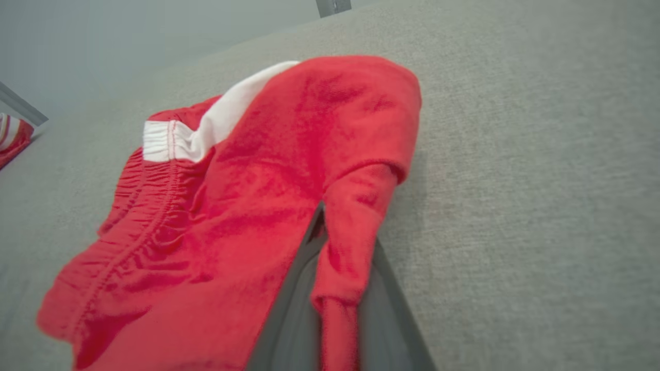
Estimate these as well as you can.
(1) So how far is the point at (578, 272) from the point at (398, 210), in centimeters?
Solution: 7.4
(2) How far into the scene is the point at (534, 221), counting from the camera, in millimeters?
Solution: 109
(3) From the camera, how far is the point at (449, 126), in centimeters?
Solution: 14.6
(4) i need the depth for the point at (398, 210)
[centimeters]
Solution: 12.7
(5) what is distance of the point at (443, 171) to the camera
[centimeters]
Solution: 13.2
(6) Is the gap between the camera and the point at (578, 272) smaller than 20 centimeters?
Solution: yes
